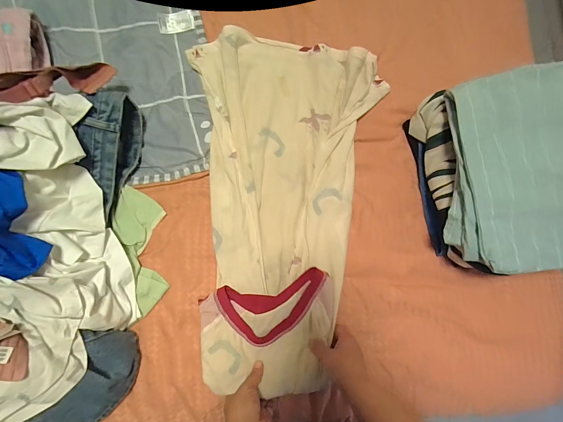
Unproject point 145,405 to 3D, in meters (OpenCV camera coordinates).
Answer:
(-0.236, 0.338, 0.511)

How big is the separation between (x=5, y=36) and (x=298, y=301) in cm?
65.3

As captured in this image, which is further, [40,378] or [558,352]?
[558,352]

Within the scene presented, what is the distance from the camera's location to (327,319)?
507 millimetres

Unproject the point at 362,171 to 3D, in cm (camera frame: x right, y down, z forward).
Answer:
(15.7, -7.8, 57.3)

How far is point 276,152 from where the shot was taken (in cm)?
55.5

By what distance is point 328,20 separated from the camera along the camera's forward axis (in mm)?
633

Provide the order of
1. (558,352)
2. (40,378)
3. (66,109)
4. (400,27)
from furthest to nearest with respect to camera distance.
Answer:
(400,27), (558,352), (66,109), (40,378)

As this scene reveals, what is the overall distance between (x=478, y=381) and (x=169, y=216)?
0.650 metres

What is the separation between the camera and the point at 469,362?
1.784 feet

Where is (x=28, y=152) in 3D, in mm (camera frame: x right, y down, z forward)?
(-353, -82, 411)

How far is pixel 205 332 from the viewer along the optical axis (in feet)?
1.637

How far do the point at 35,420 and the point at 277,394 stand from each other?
34.5 centimetres

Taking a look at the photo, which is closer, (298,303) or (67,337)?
(67,337)

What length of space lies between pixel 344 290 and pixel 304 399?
0.212m

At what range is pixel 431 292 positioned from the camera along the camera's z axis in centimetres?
55.6

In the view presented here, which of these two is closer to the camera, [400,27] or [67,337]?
[67,337]

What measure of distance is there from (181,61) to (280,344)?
557 millimetres

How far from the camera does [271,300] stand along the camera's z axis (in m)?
0.514

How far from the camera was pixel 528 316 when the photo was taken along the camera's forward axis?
558 mm

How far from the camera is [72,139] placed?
0.444 metres

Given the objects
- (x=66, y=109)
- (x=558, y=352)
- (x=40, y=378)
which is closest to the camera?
(x=40, y=378)

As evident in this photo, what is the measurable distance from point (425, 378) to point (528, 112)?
484mm
